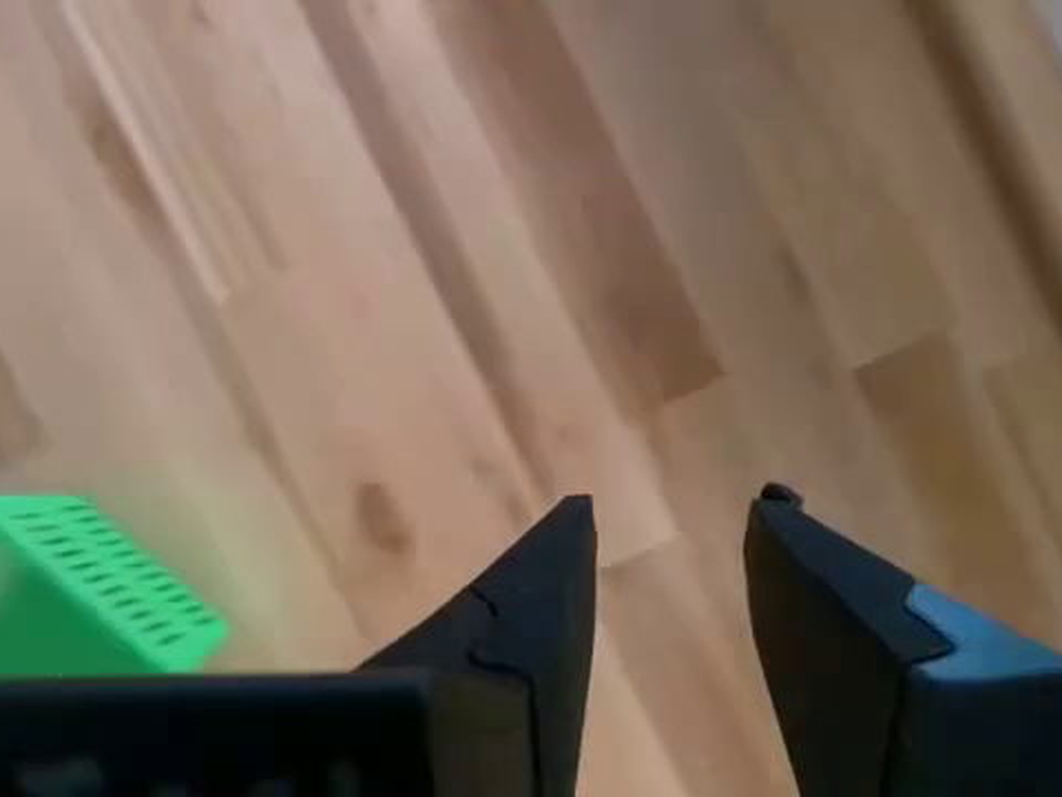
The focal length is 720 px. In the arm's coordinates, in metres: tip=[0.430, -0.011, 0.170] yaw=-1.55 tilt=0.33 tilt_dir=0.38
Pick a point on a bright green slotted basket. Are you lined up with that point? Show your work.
Bright green slotted basket: at (29, 596)
Where the gripper would land: (686, 424)
Error right in the image ≈ -0.268 m
Error up in the image ≈ -0.071 m
Image right, in the arm's axes = (cos(yaw), sin(yaw)) = (cos(-1.55), sin(-1.55)) = (0.021, -1.000)
Image up, in the arm's axes = (-sin(yaw), cos(yaw)) = (1.000, 0.021)
Move = error right × image right + error up × image up = -0.268 × (0.021, -1.000) + (-0.071) × (1.000, 0.021) = (-0.077, 0.267) m
New position = tip + move = (0.430, -0.011) + (-0.077, 0.267) = (0.353, 0.256) m
Distance to move = √((-0.077)² + 0.267²) = 0.278 m
Lined up (within 0.02 m)? 0.278 ≥ 0.02, so no
